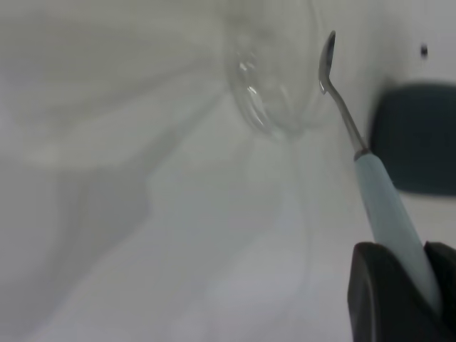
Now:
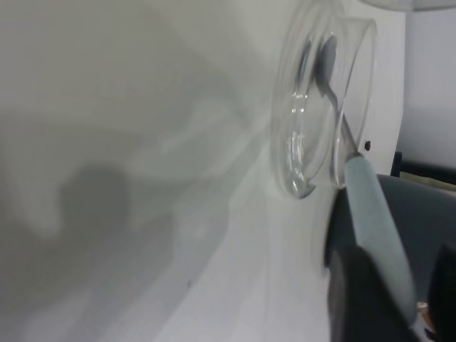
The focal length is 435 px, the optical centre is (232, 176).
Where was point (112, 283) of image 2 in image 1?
[123, 199]
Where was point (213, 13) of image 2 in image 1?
[160, 14]
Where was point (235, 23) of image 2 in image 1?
[184, 12]
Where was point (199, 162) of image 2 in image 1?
[177, 117]
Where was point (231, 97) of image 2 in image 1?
[197, 65]
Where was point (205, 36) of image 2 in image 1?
[157, 31]
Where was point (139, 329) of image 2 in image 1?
[154, 228]
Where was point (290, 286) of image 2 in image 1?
[321, 201]
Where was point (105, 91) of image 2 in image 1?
[84, 88]
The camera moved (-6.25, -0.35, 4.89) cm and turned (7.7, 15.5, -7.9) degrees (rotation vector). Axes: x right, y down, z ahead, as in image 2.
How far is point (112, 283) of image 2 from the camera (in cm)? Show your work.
Match in image 1: (123, 199)
Lens distortion: small
With the camera's turn undone = (123, 199) rotated by (-7.7, -15.5, 7.9) degrees = (-24, 239)
Parallax in x = -24 - 112 = -136 px
Pixels from centre = -24 - 232 = -256 px
Depth = (focal length · move right - pixels from centre · move ahead) / parallax = (435 · (-6.25) - (-256) · 4.89) / (-136) = (-2718.75 - (-1251.84)) / (-136) = -1466.91 / (-136) = 10.8 cm
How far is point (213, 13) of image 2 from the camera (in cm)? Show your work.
Match in image 1: (160, 14)
Lens distortion: small
With the camera's turn undone = (160, 14) rotated by (-7.7, -15.5, 7.9) degrees = (57, 51)
Parallax in x = 57 - 213 = -156 px
Pixels from centre = 57 - 232 = -175 px
Depth = (focal length · move right - pixels from centre · move ahead) / parallax = (435 · (-6.25) - (-175) · 4.89) / (-156) = (-2718.75 - (-855.75)) / (-156) = -1863 / (-156) = 11.9 cm
